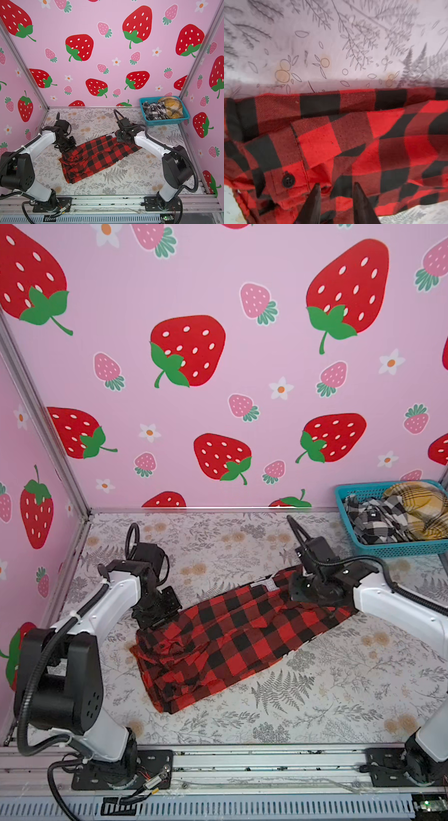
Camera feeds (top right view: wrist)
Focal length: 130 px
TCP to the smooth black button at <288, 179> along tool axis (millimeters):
27
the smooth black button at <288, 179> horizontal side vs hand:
left
